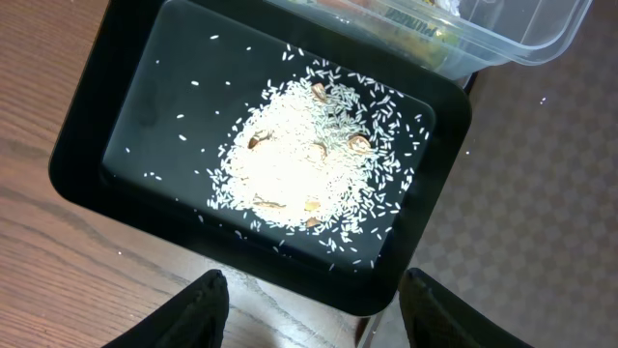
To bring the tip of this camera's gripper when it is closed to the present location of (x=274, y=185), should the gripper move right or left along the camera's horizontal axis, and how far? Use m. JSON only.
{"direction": "left", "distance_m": 0.030}

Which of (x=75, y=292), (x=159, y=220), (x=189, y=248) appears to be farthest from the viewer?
(x=75, y=292)

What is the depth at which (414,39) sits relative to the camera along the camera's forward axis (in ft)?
0.662

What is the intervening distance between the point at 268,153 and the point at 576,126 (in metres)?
0.263

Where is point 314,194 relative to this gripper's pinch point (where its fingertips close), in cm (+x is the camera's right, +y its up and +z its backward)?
(0.3, 1.7, -16.8)

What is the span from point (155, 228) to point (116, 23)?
0.152m

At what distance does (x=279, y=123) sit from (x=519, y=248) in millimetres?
233

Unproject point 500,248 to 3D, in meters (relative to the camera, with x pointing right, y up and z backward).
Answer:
(0.165, -0.064, -0.271)

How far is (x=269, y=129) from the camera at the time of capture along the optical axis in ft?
0.849

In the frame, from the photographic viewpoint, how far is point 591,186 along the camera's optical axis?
26.8 centimetres

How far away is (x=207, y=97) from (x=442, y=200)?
21.6 cm

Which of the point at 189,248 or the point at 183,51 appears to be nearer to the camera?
the point at 189,248

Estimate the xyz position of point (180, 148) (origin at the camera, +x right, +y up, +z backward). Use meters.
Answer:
(-0.110, 0.022, -0.262)

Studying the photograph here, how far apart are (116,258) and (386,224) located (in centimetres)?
23.6

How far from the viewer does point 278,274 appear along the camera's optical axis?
247 mm

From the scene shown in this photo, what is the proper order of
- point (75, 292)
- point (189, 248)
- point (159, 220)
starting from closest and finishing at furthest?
point (189, 248) < point (159, 220) < point (75, 292)

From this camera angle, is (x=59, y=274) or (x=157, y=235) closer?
(x=157, y=235)

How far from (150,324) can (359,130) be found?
22.3 centimetres

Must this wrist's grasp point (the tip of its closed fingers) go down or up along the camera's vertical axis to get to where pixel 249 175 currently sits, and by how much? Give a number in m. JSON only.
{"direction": "up", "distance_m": 0.033}

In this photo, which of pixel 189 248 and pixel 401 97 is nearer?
pixel 189 248

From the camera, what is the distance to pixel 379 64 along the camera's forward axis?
0.241 meters

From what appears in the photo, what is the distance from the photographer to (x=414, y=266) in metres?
0.270

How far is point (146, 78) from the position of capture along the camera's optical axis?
0.258 metres

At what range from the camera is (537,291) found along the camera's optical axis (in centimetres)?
27.3

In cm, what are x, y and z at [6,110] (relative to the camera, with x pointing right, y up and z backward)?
(-25.7, 5.4, -26.2)

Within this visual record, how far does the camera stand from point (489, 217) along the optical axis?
26.9 cm

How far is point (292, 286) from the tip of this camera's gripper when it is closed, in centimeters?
15.0
